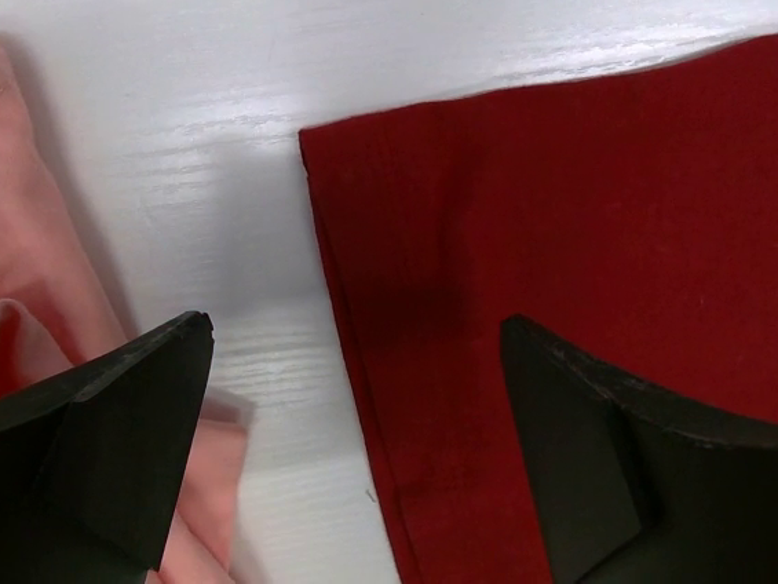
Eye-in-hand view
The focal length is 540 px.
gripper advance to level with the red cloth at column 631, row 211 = 4 centimetres.
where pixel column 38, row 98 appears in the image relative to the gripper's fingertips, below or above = Above.
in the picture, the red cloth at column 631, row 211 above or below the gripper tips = Above.
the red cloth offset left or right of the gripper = Right: 9 centimetres.
